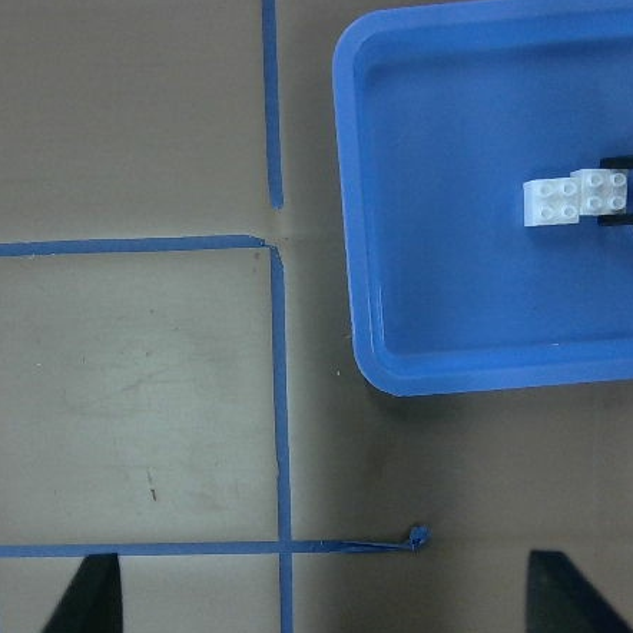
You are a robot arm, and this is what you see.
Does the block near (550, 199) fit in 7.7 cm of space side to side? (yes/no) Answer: Yes.
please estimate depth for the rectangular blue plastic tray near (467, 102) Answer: 47.8 cm.
